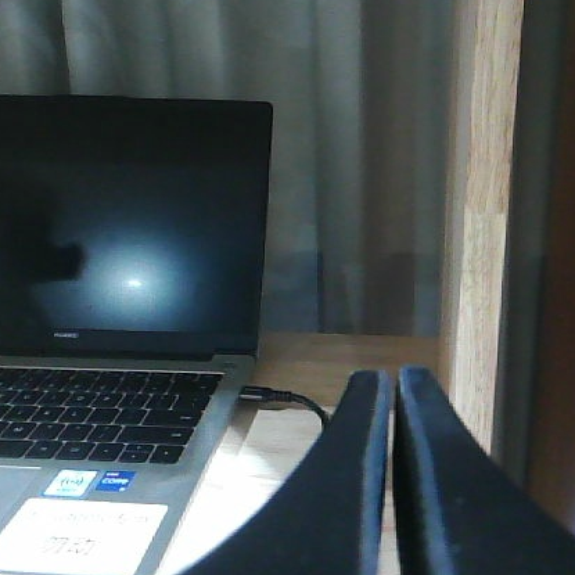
Query: Which way, and how far, should the hand shift sideways to be centered on the paper at column 89, row 539 (centimetres)?
Result: 15.6 left
Query: how far forward must the claw go to be level with the paper at column 89, row 539
(in centimetres)
Result: 18.6
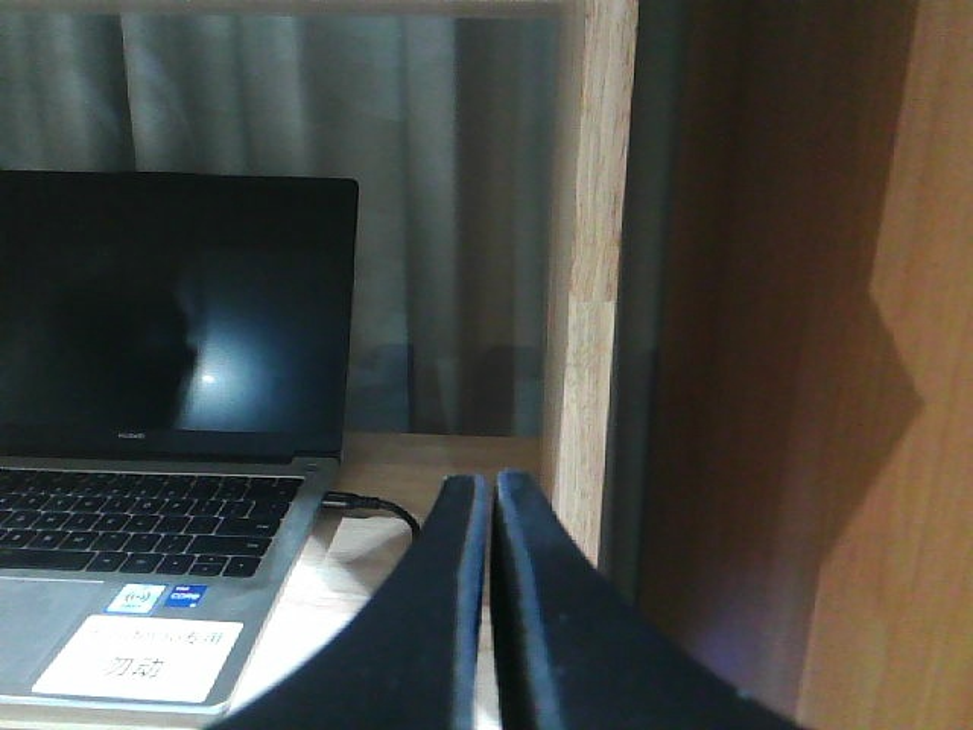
Query: Which way, and how far, should the hand shift sideways to be centered on the paper at column 126, row 657 (centimetres)?
Result: 17.1 left
Query: how far forward must the claw go to be level with the paper at column 126, row 657
(in centimetres)
Result: 18.7
